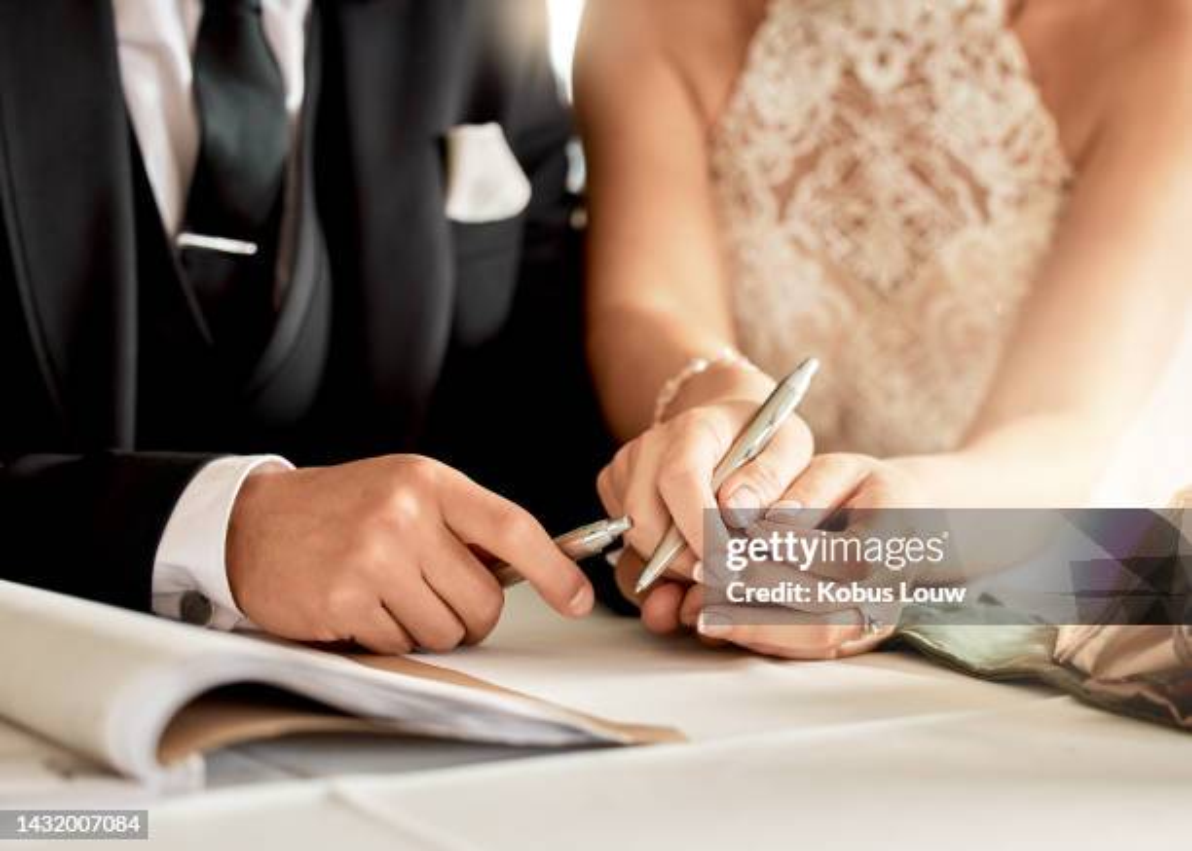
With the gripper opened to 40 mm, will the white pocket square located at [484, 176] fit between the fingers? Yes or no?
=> No
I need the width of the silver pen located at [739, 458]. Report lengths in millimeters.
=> ~11 mm
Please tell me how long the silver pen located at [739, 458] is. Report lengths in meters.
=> ~0.131 m
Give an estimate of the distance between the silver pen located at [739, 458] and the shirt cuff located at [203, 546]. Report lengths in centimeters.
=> ~23.9 cm
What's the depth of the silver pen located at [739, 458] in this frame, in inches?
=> ~41.7 in
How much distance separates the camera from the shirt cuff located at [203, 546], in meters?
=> ~1.046 m
